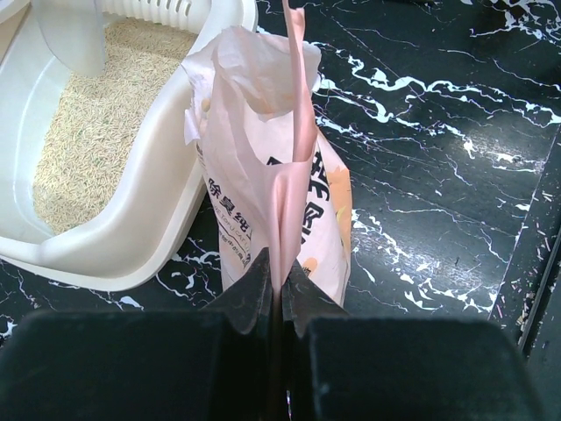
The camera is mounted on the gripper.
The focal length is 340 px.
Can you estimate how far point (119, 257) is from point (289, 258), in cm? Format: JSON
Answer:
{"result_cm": 22.1}
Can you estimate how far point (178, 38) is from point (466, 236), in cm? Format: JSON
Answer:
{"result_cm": 42.6}
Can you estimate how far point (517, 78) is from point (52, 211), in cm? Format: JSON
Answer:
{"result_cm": 57.8}
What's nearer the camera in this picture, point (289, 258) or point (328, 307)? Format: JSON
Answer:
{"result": "point (328, 307)"}
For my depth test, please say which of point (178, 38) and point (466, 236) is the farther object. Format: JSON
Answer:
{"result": "point (178, 38)"}
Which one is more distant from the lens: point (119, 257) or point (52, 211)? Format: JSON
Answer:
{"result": "point (52, 211)"}
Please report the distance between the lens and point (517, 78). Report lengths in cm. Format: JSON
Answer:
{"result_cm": 38.2}
